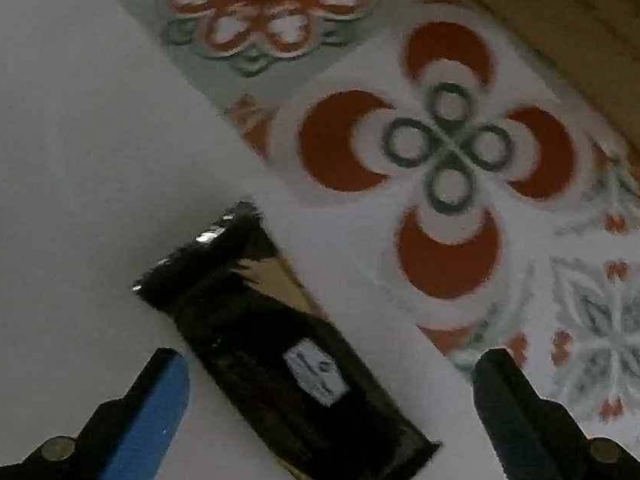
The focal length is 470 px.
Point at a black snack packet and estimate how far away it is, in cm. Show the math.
Location: (284, 366)
Opposite edges: (239, 410), (337, 329)
Size in the image = √((337 − 239)² + (410 − 329)²) = 127 px
Actual size ≈ 3.3 cm
Distance from the camera = focal length × actual size / size in the image = 470 × 3.3 / 127 = 12.2 cm
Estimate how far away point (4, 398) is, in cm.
10.9
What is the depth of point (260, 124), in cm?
13.4
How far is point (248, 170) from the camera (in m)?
0.131
